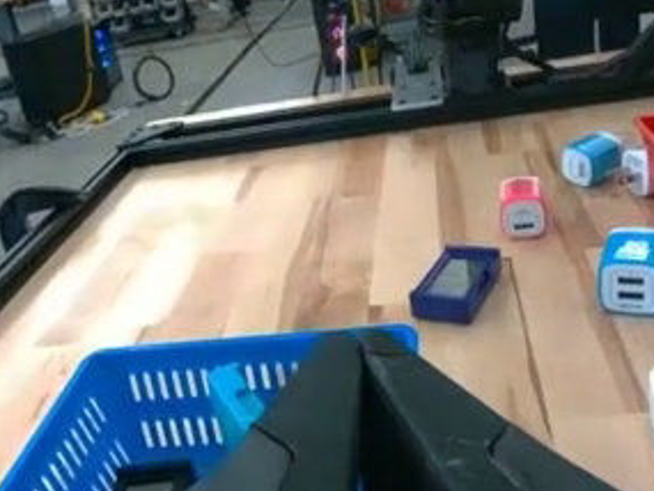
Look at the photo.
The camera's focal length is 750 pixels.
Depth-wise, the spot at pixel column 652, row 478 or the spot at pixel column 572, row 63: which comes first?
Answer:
The spot at pixel column 652, row 478.
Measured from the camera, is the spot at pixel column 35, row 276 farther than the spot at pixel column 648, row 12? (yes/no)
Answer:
No.
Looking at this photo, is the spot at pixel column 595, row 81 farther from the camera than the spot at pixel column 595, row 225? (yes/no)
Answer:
Yes.
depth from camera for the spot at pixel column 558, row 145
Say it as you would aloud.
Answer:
Sixty-two centimetres.
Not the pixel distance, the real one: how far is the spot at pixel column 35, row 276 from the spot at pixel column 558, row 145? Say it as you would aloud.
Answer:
Forty-four centimetres.
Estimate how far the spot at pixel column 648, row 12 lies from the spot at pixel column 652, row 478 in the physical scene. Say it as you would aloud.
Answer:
Seventy-nine centimetres.
